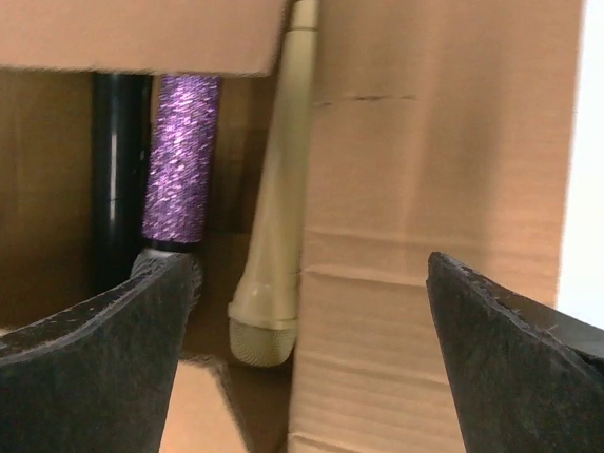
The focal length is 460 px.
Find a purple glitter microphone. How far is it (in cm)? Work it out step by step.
Pixel: (183, 134)
Endpoints: (150, 158), (210, 166)
Apparent size = √((210 − 150)² + (166 − 158)²) = 61 px
Physical size ≈ 4.0 cm
Distance from the camera = focal length × physical size ÷ apparent size = 460 × 4.0 ÷ 61 = 30.2 cm
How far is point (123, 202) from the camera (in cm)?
32.4
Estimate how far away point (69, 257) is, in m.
0.328
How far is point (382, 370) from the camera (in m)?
0.187
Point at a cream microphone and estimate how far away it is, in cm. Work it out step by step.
Pixel: (265, 302)
Endpoints: (259, 366), (279, 66)
Apparent size = √((279 − 259)² + (366 − 66)²) = 301 px
Physical size ≈ 19.3 cm
Distance from the camera = focal length × physical size ÷ apparent size = 460 × 19.3 ÷ 301 = 29.5 cm
